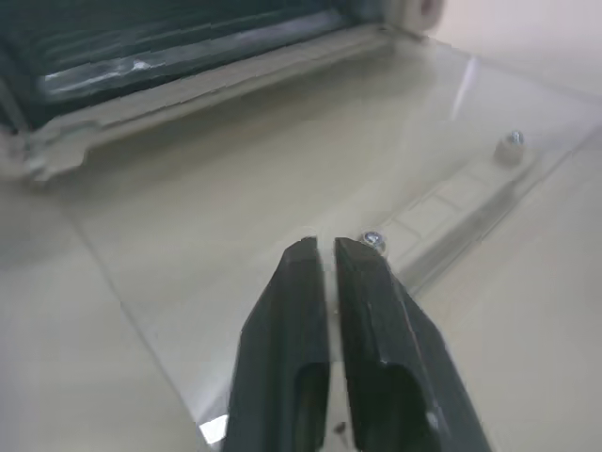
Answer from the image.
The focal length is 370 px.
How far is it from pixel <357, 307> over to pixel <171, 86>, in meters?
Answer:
approx. 0.149 m
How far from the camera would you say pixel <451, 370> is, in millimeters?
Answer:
approx. 61 mm
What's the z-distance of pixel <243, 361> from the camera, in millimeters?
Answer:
approx. 63 mm
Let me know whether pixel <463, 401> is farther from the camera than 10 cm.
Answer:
nope
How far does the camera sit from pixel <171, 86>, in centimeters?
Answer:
approx. 17.1 cm
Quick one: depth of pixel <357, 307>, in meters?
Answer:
approx. 0.068 m
